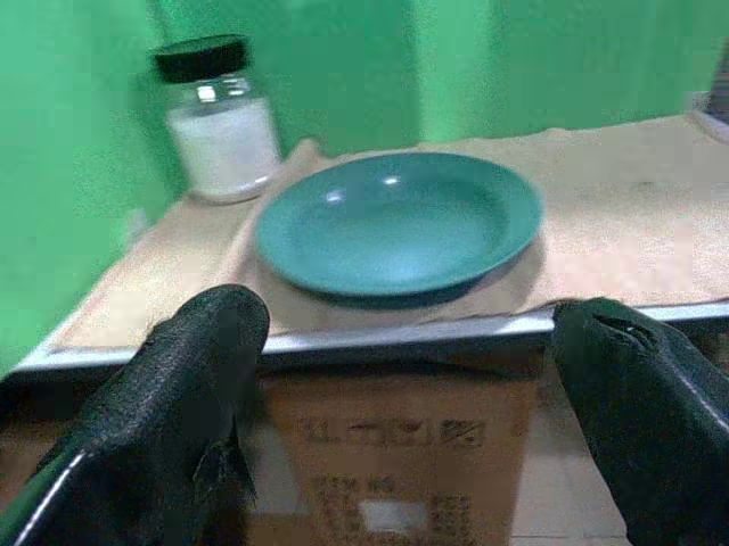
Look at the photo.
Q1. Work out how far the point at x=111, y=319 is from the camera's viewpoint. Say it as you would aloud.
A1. thirty-six centimetres

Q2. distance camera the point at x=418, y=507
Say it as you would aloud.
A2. seventy centimetres

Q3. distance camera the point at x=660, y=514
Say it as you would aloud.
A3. seven centimetres

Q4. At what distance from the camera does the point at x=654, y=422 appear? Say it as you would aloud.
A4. seven centimetres

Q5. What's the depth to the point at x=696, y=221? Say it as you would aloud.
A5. thirty-six centimetres

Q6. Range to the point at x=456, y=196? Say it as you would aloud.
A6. forty-one centimetres

